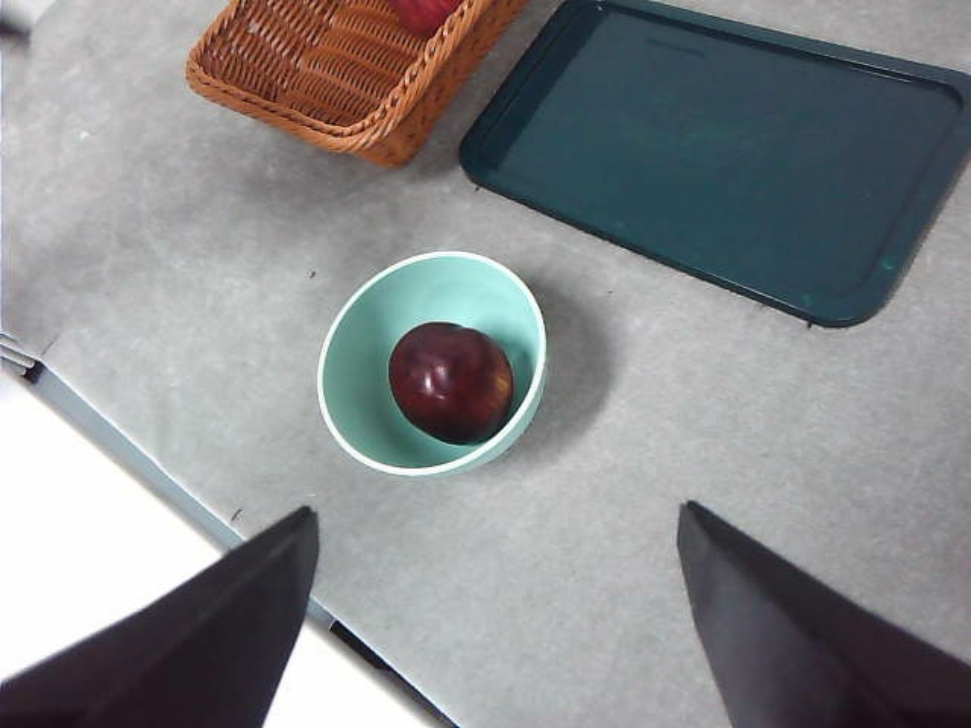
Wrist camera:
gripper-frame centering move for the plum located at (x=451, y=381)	Left 2.3 cm / down 5.5 cm
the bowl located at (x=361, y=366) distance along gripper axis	23.7 cm
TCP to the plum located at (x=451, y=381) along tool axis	19.7 cm
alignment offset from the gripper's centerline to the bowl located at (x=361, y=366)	Left 7.3 cm / down 6.3 cm
